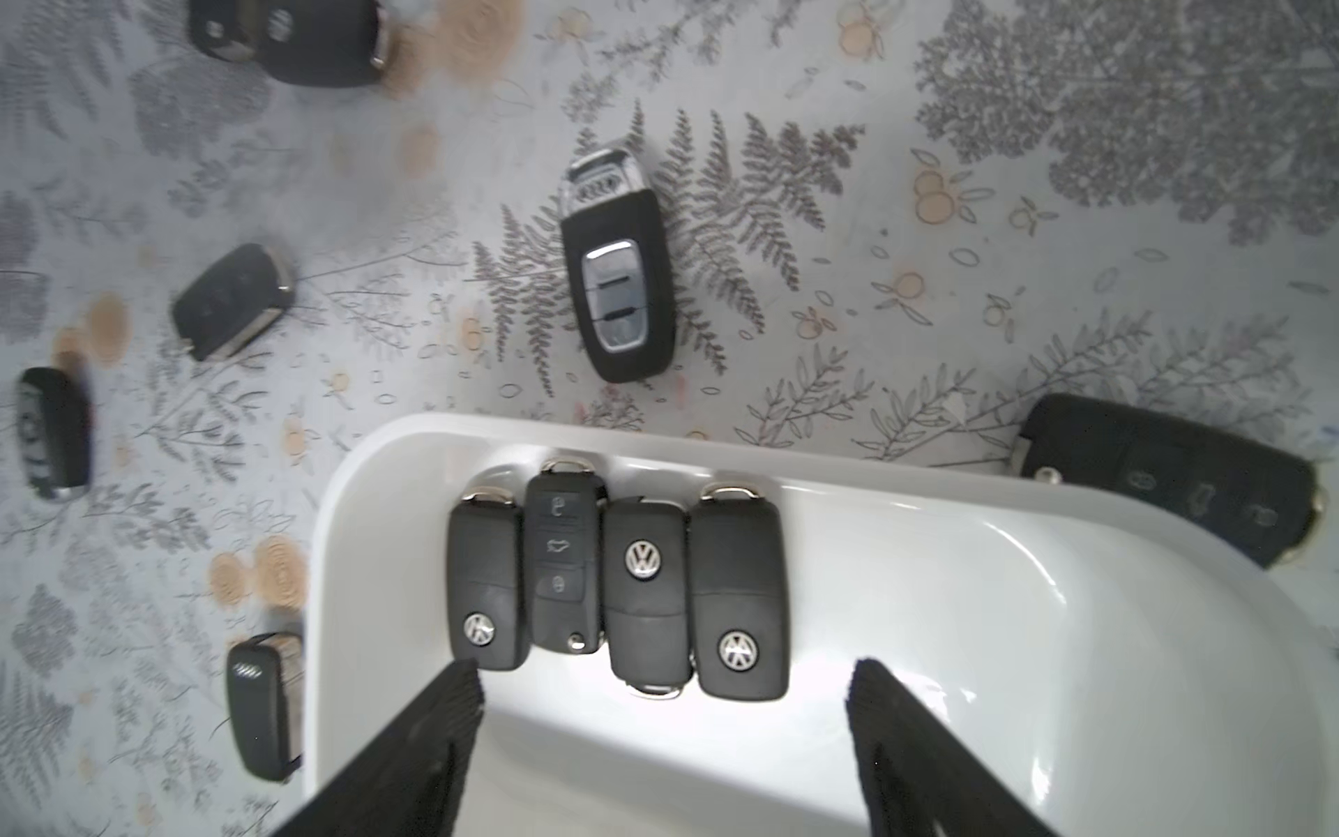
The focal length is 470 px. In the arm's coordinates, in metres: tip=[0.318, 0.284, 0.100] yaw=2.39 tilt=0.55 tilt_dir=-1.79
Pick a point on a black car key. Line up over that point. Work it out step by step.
Black car key: pixel (736, 556)
Spot straight below the gripper: (723, 582)
Error right in the image ≈ 0.005 m
Error up in the image ≈ 0.008 m
Image right, in the arm's axes = (cos(yaw), sin(yaw)) = (cos(2.39), sin(2.39)) = (-0.731, 0.683)
Image up, in the arm's axes = (-sin(yaw), cos(yaw)) = (-0.683, -0.731)
Move = error right · image right + error up · image up = 0.005 · (-0.731, 0.683) + 0.008 · (-0.683, -0.731) = (-0.009, -0.002) m
Target = tip + move = (0.318, 0.284) + (-0.009, -0.002) = (0.309, 0.282) m
Length of the move = √((-0.009)² + (-0.002)²) = 0.009 m
Lined up before the move (within 0.02 m)? 0.009 < 0.02, so yes
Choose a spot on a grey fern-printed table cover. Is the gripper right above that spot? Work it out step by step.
Grey fern-printed table cover: pixel (983, 204)
Spot straight below the gripper: (723, 582)
Error right in the image ≈ 0.081 m
Error up in the image ≈ 0.115 m
Image right, in the arm's axes = (cos(yaw), sin(yaw)) = (cos(2.39), sin(2.39)) = (-0.731, 0.683)
Image up, in the arm's axes = (-sin(yaw), cos(yaw)) = (-0.683, -0.731)
Move = error right · image right + error up · image up = 0.081 · (-0.731, 0.683) + 0.115 · (-0.683, -0.731) = (-0.138, -0.029) m
Target = tip + move = (0.318, 0.284) + (-0.138, -0.029) = (0.180, 0.255) m
Length of the move = √((-0.138)² + (-0.029)²) = 0.141 m
Lined up (within 0.02 m)? 0.141 ≥ 0.02, so no
